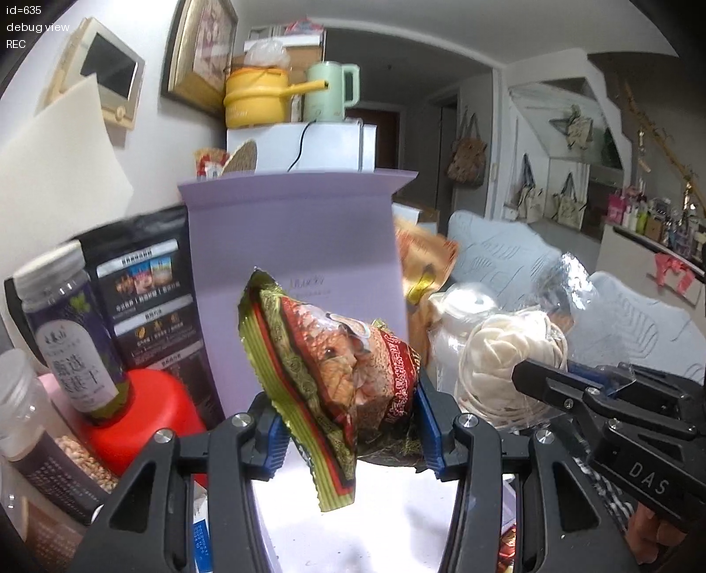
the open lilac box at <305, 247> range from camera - 26 centimeters
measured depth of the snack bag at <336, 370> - 8 centimeters
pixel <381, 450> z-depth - 9 centimeters
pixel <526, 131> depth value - 146 centimeters
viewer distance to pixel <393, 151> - 342 centimeters
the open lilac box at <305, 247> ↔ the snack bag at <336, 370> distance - 20 centimeters
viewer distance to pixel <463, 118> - 186 centimeters
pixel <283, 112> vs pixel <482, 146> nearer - pixel <283, 112>
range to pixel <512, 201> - 167 centimeters
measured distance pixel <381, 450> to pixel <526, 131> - 232 centimeters
